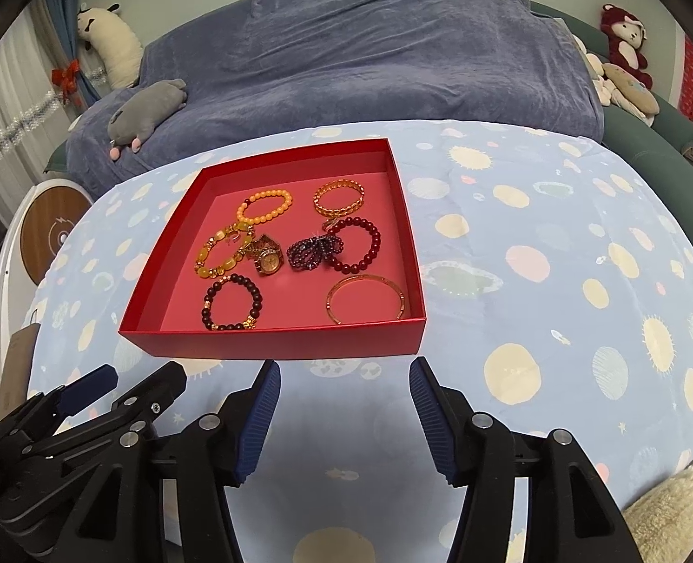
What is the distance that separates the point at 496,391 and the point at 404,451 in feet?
0.248

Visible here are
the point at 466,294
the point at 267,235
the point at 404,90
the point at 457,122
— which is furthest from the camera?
the point at 404,90

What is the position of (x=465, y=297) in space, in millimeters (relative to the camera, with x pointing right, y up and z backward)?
(96, -12, -219)

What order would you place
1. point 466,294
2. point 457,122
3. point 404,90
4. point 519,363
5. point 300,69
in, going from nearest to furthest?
1. point 519,363
2. point 466,294
3. point 457,122
4. point 404,90
5. point 300,69

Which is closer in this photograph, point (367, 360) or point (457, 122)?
point (367, 360)

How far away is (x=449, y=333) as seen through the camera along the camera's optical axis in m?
0.202

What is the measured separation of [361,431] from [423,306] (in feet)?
0.292

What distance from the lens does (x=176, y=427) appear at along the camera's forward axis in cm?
17.8

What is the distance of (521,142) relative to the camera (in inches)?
14.89

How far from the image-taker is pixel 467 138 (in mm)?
386

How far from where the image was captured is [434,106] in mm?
748

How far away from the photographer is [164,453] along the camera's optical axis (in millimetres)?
60

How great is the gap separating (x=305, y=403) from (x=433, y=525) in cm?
12.1

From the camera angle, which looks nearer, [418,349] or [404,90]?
[418,349]

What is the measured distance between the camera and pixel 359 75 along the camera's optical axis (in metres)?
0.808

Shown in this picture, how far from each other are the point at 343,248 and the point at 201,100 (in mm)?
1292

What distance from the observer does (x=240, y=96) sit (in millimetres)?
904

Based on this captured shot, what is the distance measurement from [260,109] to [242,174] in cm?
62.8

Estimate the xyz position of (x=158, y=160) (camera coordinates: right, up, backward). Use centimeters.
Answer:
(-69.3, 45.9, -83.3)

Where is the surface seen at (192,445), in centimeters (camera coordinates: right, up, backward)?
(-4.1, -4.3, -6.0)

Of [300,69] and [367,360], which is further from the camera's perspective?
[300,69]

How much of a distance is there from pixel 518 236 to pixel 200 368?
1.051 feet

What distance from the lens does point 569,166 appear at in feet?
1.085
